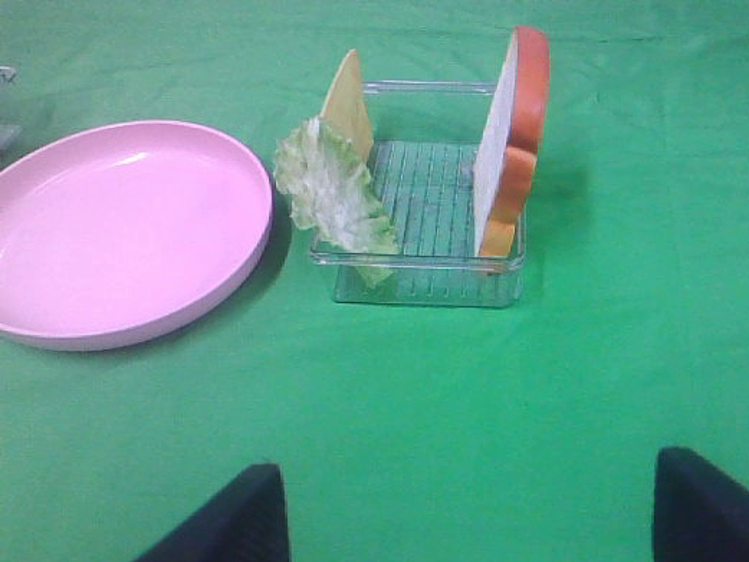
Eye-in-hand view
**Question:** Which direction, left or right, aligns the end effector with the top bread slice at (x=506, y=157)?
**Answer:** right

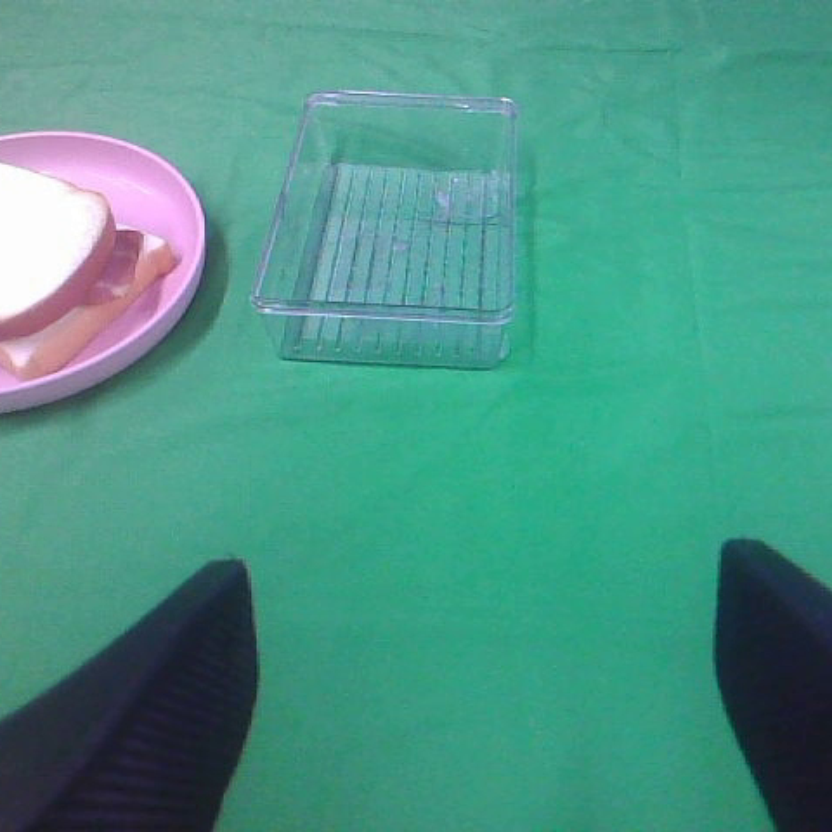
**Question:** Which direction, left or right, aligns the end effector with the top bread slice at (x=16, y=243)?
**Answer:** left

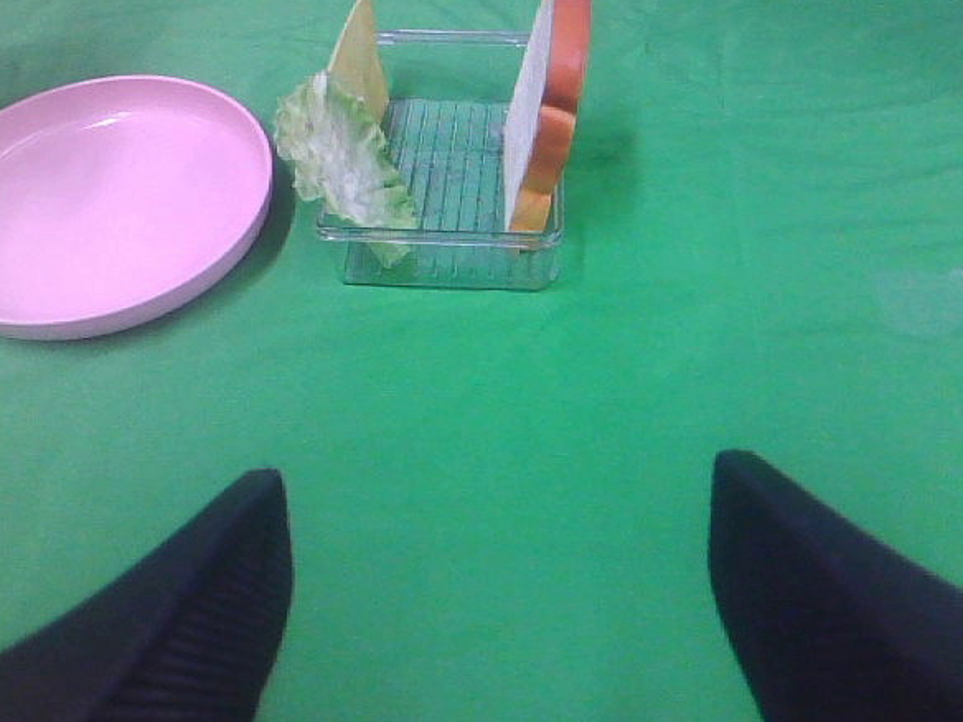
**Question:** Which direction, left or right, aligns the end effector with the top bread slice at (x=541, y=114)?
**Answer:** right

